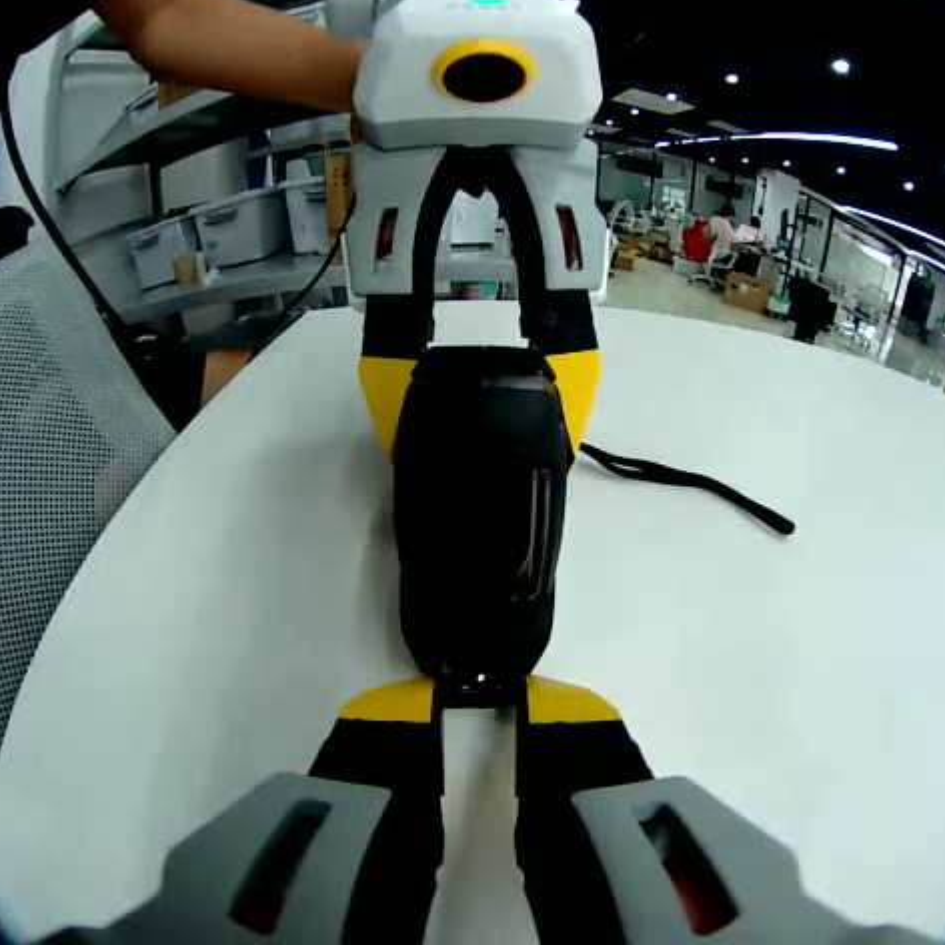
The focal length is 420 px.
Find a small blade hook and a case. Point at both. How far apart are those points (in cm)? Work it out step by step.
Small blade hook: pixel (477, 687), depth ≈ 10.2 cm
Case: pixel (479, 503), depth ≈ 9.5 cm
Difference in the image plane ≈ 4.9 cm
Depth difference = 10.2 - 9.5 = 0.7 cm
Straight-line distance = sqrt(difference in the image plane^2 + depth difference^2) = sqrt(4.9^2 + 0.7^2) = 4.9 cm
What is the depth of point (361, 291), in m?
0.131
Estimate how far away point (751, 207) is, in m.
4.228
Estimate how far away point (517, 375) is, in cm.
10.2
